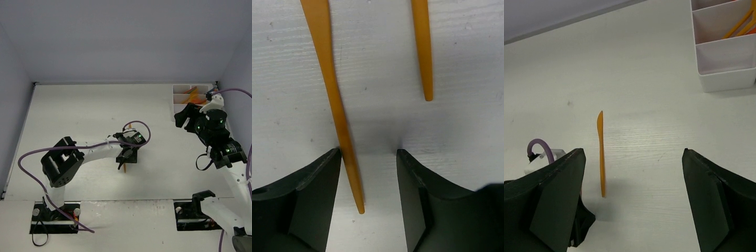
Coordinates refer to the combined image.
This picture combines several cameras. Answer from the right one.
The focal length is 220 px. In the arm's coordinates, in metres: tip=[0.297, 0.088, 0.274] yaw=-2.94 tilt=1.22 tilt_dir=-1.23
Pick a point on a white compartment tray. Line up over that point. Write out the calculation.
White compartment tray: pixel (730, 81)
Going straight down, the gripper lands at: (692, 183)
Offset right in the picture: about 0.084 m
Offset up in the picture: about 0.163 m
Picture right, in the arm's axes = (cos(yaw), sin(yaw)) = (cos(-2.94), sin(-2.94)) = (-0.980, -0.200)
Picture up, in the arm's axes = (-sin(yaw), cos(yaw)) = (0.200, -0.980)
Move = offset right * picture right + offset up * picture up = 0.084 * (-0.980, -0.200) + 0.163 * (0.200, -0.980) = (-0.050, -0.177) m
Goal = tip + move = (0.297, 0.088) + (-0.050, -0.177) = (0.247, -0.089) m
Length of the move = sqrt((-0.050)^2 + (-0.177)^2) = 0.184 m
Lined up already (within 0.02 m)? 0.184 >= 0.02, so no
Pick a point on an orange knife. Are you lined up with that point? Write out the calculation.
Orange knife: pixel (601, 151)
Going straight down, the gripper lands at: (692, 183)
Offset right in the picture: about -0.185 m
Offset up in the picture: about 0.070 m
Picture right, in the arm's axes = (cos(yaw), sin(yaw)) = (cos(-2.94), sin(-2.94)) = (-0.980, -0.200)
Picture up, in the arm's axes = (-sin(yaw), cos(yaw)) = (0.200, -0.980)
Move = offset right * picture right + offset up * picture up = -0.185 * (-0.980, -0.200) + 0.070 * (0.200, -0.980) = (0.195, -0.032) m
Goal = tip + move = (0.297, 0.088) + (0.195, -0.032) = (0.492, 0.056) m
Length of the move = sqrt(0.195^2 + (-0.032)^2) = 0.198 m
Lined up (within 0.02 m)? 0.198 >= 0.02, so no
